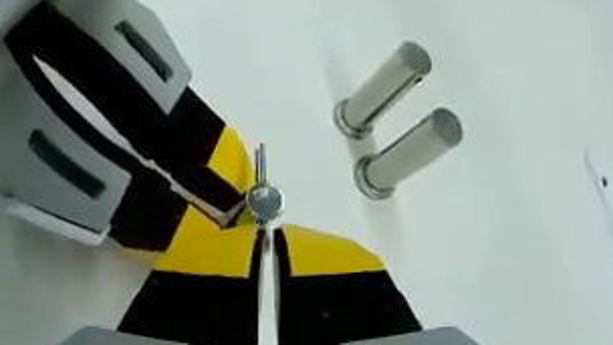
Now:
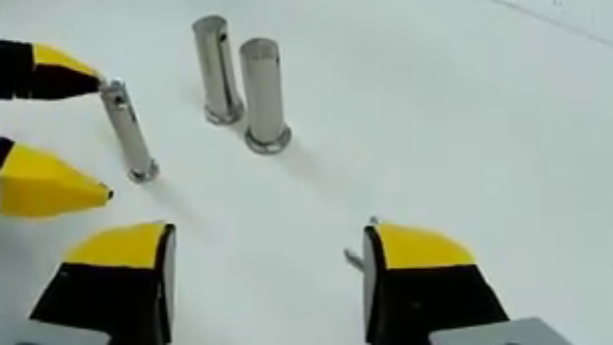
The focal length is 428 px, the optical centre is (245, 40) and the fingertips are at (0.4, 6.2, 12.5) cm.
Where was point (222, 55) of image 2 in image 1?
[402, 89]
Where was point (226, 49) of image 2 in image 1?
[409, 88]
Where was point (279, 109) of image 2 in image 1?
[406, 174]
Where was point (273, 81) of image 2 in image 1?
[428, 156]
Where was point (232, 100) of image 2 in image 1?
[370, 122]
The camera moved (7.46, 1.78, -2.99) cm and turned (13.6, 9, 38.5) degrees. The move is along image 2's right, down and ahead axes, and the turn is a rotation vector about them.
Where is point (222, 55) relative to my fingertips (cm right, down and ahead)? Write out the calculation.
In image 1: (402, 89)
Lens distortion: small
With the camera's turn undone = (402, 89) rotated by (-13.6, -9, -38.5) degrees = (366, 97)
Parallax in x = 366 - 222 = 144 px
Pixels from centre = 366 - 245 = 121 px
Depth = (focal length * move right - pixels from centre * move ahead) / parallax = (428 * 7.46 - 121 * (-2.99)) / 144 = (3192.88 - (-361.79)) / 144 = 3554.67 / 144 = 24.7 cm
Right of the camera = (x - centre x) * depth / focal length = (222 - 245) * 24.7 / 428 = -1.3 cm
Down from the camera = (y - centre y) * depth / focal length = (55 - 40) * 24.7 / 428 = 0.9 cm
Offset = (right, down, depth) - fingertips = (-1.3, 0.9, 24.7) - (0.4, 6.2, 12.5) = (-1.7, -5.3, 12.2) cm
Between the fingers? no
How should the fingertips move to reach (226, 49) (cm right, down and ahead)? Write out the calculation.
In image 1: (409, 88)
Lens distortion: small
With the camera's turn undone = (409, 88) rotated by (-13.6, -9, -38.5) degrees = (370, 92)
Parallax in x = 370 - 226 = 144 px
Pixels from centre = 370 - 245 = 125 px
Depth = (focal length * move right - pixels from centre * move ahead) / parallax = (428 * 7.46 - 125 * (-2.99)) / 144 = (3192.88 - (-373.75)) / 144 = 3566.63 / 144 = 24.8 cm
Right of the camera = (x - centre x) * depth / focal length = (226 - 245) * 24.8 / 428 = -1.1 cm
Down from the camera = (y - centre y) * depth / focal length = (49 - 40) * 24.8 / 428 = 0.5 cm
Offset = (right, down, depth) - fingertips = (-1.1, 0.5, 24.8) - (0.4, 6.2, 12.5) = (-1.5, -5.7, 12.3) cm
Between the fingers? no
